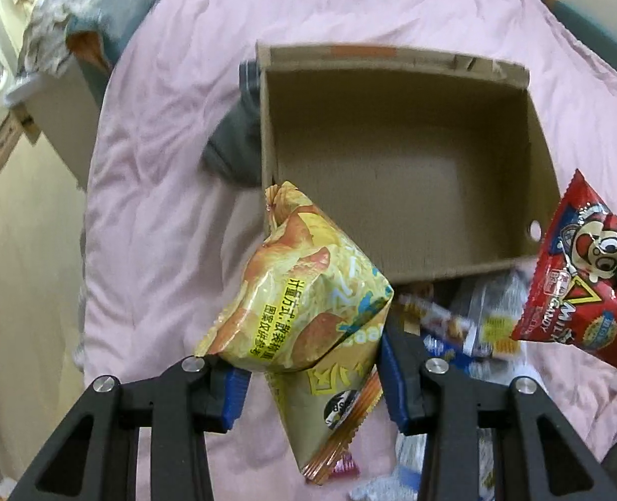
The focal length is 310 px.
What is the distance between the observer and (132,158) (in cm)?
34.8

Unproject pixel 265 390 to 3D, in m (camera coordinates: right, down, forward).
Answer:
(-0.037, 0.120, 0.245)

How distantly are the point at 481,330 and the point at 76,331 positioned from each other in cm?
87.7

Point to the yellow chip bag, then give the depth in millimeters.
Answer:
(296,302), 86 millimeters

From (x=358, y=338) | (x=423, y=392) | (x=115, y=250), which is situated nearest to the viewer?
(x=423, y=392)

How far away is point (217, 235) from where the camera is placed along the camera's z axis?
0.322 metres

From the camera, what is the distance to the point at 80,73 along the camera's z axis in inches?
18.44

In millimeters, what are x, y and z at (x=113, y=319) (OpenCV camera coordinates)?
(-212, 78, 283)

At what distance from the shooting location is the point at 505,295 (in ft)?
0.723

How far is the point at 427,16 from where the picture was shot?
581mm

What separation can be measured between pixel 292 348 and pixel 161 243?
0.278 m

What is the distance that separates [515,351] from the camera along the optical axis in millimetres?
202

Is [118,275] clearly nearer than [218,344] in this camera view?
No

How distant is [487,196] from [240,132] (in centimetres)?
30.6

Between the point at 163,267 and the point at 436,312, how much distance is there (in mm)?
265

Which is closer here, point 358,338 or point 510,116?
point 358,338

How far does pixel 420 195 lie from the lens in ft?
1.055

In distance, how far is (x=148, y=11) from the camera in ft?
1.296
